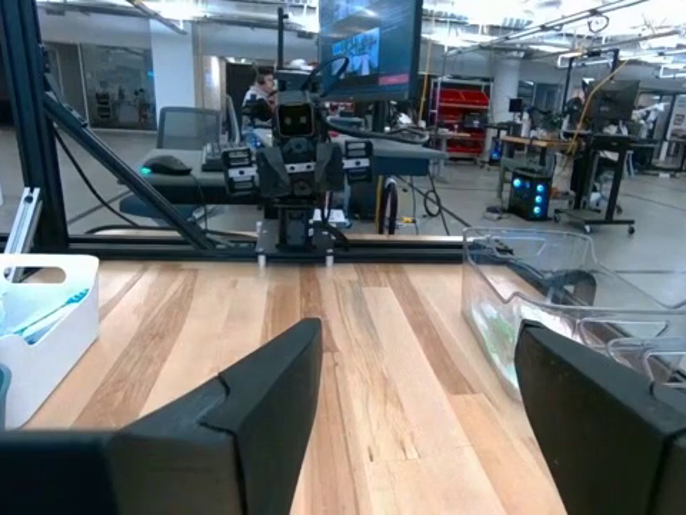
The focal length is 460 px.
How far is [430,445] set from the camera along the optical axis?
35.7 cm

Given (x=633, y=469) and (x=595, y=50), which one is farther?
(x=595, y=50)

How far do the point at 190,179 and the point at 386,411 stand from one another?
858mm

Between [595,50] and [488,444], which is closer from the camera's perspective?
[488,444]

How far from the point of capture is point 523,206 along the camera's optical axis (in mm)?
4891

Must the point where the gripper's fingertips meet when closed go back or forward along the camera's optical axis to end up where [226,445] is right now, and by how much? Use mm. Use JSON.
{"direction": "back", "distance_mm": 50}

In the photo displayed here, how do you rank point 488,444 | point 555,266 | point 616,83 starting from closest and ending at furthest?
point 488,444 → point 555,266 → point 616,83

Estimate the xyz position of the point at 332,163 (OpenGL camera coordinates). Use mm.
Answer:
(-12, 113, -567)

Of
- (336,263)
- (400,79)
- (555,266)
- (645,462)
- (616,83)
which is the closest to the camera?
(645,462)

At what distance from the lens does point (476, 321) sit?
554mm

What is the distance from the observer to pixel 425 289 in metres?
0.67

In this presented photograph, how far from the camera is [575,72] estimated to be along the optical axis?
4.90 metres

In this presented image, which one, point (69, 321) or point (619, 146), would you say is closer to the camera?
point (69, 321)

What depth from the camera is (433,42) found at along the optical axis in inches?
193.50

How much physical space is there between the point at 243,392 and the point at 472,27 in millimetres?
5581

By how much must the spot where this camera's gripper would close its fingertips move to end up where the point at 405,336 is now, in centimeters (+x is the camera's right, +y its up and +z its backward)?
(5.4, -7.2, -42.0)

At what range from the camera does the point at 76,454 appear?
0.118 ft

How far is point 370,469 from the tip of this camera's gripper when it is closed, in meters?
0.26

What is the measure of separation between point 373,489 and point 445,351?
8.52 inches

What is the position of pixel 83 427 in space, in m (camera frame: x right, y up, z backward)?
(-0.198, -0.130, -0.367)

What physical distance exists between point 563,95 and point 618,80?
23.38 inches

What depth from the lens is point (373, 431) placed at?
372 millimetres

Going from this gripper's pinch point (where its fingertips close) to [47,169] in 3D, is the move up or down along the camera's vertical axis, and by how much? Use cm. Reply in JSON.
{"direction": "up", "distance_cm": 14.4}

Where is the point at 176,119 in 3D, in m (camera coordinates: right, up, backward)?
(-1.152, 0.959, -3.310)

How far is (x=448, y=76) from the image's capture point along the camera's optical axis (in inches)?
197.35

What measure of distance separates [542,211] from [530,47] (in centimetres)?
177.6

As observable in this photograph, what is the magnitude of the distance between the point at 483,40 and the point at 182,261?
5065 mm
